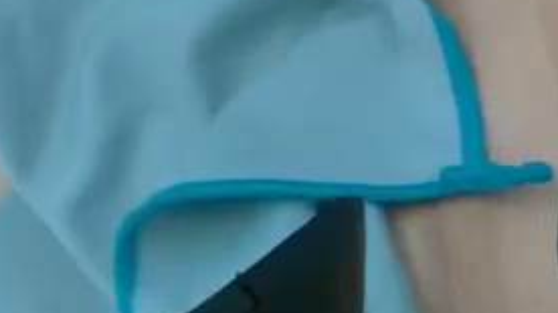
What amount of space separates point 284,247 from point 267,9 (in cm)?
14.0

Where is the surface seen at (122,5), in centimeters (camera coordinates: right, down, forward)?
(-5.0, -5.0, 22.5)

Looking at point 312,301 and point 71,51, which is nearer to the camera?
point 312,301

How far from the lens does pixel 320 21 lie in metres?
0.21

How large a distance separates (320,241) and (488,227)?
0.10 metres

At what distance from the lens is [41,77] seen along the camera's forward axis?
22.7 cm

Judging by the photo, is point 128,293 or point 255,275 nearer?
point 255,275

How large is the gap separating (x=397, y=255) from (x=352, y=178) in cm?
2.6

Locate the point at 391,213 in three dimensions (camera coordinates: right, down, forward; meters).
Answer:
(0.032, 0.016, 0.186)

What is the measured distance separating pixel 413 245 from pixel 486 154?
32 mm

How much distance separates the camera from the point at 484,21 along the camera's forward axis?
193mm

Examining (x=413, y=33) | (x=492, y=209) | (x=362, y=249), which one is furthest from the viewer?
(x=413, y=33)

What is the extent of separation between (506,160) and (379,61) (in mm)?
52

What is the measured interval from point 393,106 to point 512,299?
0.07 meters

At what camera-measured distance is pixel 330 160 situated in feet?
0.64

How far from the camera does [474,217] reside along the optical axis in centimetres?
17.1

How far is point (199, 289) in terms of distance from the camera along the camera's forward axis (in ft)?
0.65

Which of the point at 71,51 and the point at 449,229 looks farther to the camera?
the point at 71,51

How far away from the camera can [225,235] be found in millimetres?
201

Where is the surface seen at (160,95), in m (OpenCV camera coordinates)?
(-0.036, -0.020, 0.217)

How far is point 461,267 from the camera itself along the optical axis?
0.17 meters

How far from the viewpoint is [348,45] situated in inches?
8.16

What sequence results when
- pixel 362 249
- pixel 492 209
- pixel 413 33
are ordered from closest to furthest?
1. pixel 362 249
2. pixel 492 209
3. pixel 413 33
